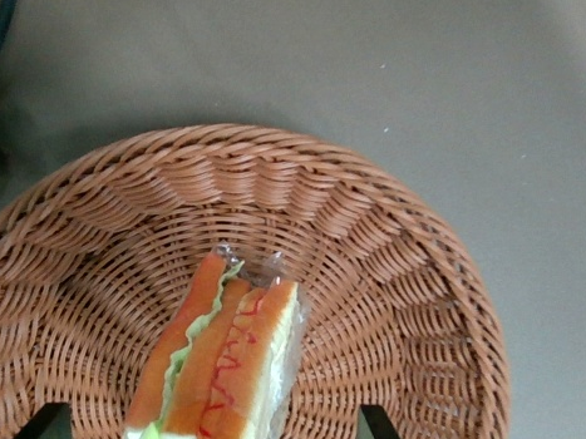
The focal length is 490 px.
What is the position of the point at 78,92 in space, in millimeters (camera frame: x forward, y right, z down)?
(262, -117, -69)

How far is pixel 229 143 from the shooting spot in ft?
0.729

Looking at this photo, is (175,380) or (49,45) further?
(49,45)

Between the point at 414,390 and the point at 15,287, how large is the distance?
0.228 meters

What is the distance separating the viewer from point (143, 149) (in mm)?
221

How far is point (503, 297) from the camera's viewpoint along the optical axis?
1.027 ft

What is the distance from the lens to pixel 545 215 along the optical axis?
0.315 metres

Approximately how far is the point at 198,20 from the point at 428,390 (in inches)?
9.60

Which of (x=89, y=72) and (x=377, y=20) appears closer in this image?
(x=89, y=72)

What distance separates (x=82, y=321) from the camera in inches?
10.00

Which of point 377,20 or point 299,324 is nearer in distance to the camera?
point 299,324

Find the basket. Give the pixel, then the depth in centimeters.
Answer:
[75, 276], 25.4 centimeters

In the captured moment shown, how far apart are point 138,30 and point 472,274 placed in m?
0.217

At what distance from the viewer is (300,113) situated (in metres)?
0.284

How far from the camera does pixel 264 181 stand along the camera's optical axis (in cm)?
24.7

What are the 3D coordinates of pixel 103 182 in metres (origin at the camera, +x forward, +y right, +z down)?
(0.218, -0.087, -0.017)

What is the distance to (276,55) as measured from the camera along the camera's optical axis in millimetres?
280

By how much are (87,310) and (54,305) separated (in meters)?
0.018
